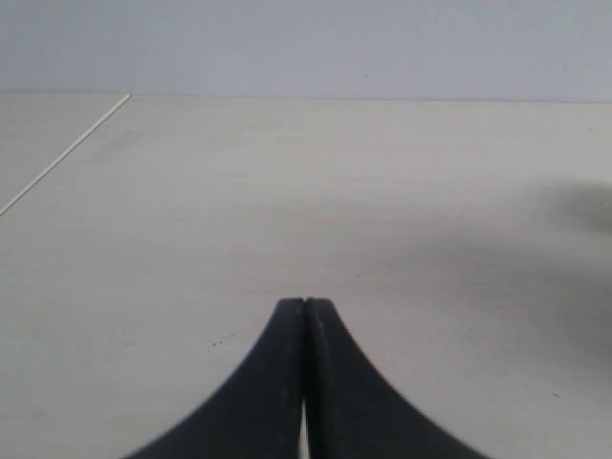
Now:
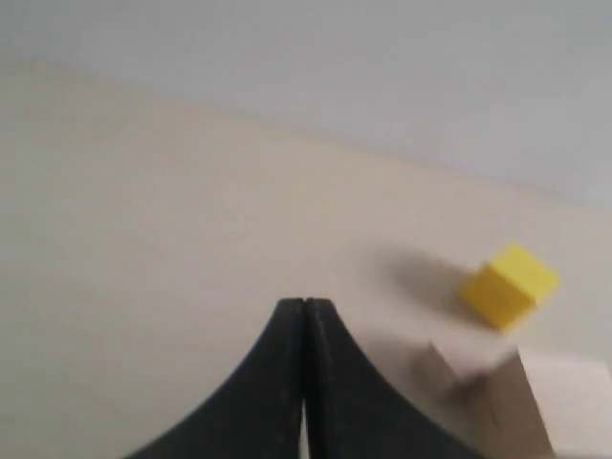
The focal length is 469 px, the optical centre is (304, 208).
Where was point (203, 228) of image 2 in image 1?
[347, 195]
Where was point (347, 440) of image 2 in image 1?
on the gripper
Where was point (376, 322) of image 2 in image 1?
[556, 249]
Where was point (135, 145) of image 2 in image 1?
[272, 147]
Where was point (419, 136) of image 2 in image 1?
[553, 82]
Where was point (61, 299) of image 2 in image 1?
[236, 261]
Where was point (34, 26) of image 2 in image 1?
[177, 75]
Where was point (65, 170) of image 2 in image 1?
[219, 173]
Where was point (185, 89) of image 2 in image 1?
[306, 98]
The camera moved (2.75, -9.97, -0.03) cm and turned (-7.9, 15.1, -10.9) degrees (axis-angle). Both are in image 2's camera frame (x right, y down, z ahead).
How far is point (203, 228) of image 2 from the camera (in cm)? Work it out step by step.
In image 1: (347, 195)
Lens distortion: small
With the camera's turn undone = (347, 195) rotated by (7.9, -15.1, 10.9) degrees = (231, 126)
Shift in y = 126 - 228 = -102 px
Pixels from centre = 126 - 208 = -82 px
Depth = (focal length * move down - pixels from centre * move ahead) / shift = (469 * (-9.97) - (-82) * (-0.03)) / (-102) = (-4675.93 - 2.46) / (-102) = -4678.39 / (-102) = 45.9 cm
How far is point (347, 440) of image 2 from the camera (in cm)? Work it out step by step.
In image 1: it moves with the camera, so can't triangulate
Depth: about 6.2 cm
